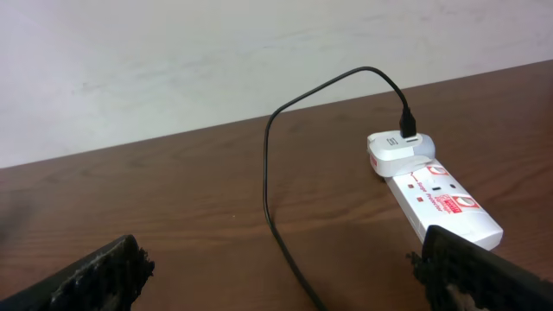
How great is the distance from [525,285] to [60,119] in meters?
0.789

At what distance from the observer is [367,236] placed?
0.290 metres

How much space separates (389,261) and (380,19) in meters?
0.452

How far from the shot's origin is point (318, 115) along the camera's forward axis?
1.835 feet

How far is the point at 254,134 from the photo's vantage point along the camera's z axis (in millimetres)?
553

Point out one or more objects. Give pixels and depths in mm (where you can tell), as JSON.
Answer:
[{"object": "cable", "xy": [265, 164]}, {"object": "white adapter", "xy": [393, 147], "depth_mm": 319}, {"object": "socket", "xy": [441, 199], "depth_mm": 280}]

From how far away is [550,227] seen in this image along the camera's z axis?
0.256 m

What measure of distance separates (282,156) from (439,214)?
246 millimetres

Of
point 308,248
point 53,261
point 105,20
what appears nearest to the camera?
point 308,248

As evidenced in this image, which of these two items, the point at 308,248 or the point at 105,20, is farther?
the point at 105,20

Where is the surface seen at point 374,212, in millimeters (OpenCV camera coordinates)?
(114, 65, 316)

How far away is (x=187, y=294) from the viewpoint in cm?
28.1

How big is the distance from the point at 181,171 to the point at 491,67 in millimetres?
651

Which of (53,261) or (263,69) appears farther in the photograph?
(263,69)

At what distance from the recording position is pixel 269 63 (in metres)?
0.569

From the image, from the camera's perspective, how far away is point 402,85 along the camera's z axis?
0.595 meters

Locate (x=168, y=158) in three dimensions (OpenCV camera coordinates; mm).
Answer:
(-208, 9, 550)

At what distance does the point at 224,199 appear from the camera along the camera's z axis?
0.398 m
